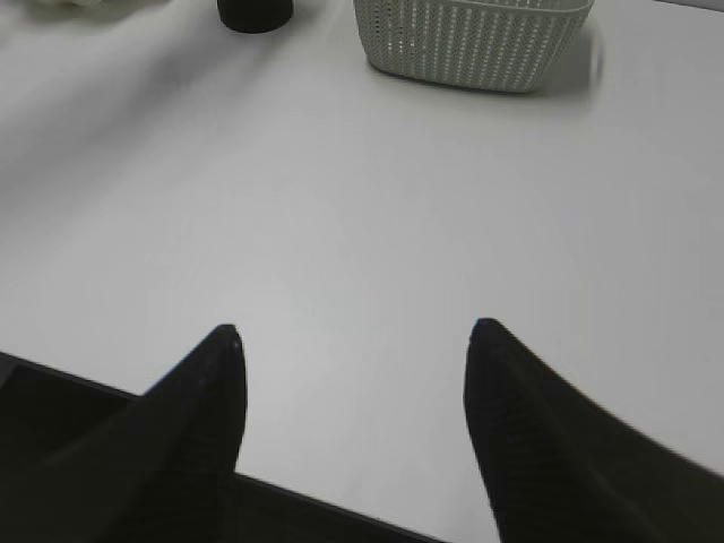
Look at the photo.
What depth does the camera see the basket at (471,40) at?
Estimated at 0.465 m.
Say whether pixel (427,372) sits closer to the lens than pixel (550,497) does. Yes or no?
no
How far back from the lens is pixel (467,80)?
About 0.503 m.
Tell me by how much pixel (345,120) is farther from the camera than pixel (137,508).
Depth difference is 0.427 m.
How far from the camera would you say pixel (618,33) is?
The depth is 0.567 m.
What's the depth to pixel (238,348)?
Its depth is about 0.112 m.
